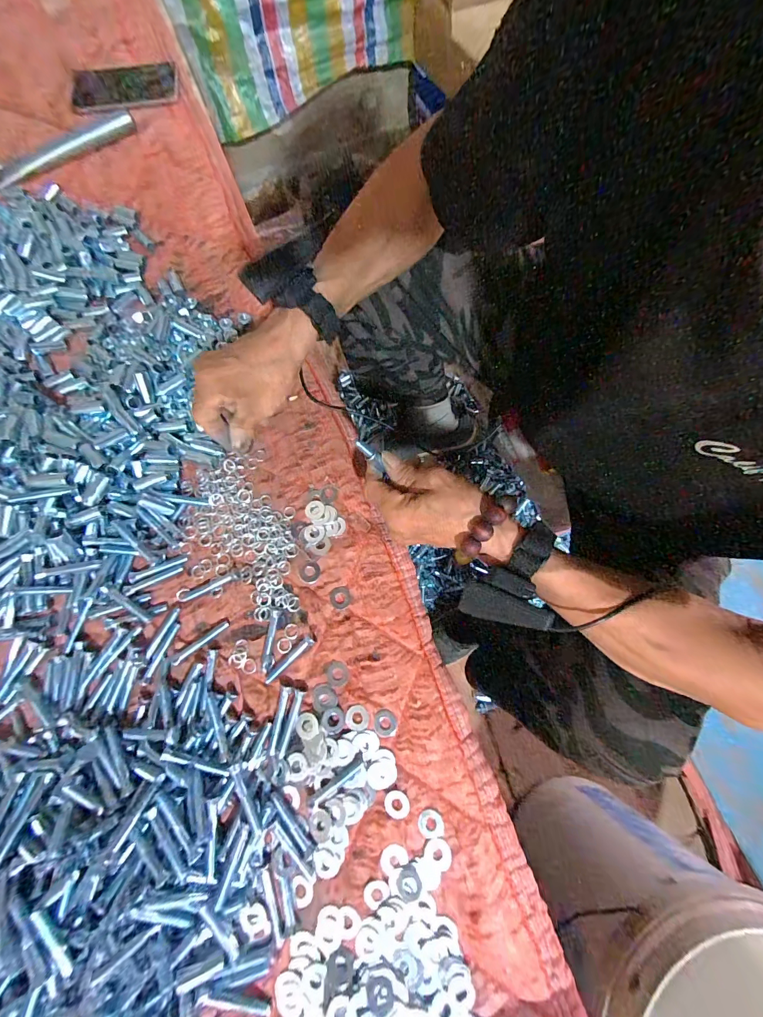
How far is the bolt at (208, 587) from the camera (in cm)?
37.3
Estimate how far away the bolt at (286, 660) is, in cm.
35.0
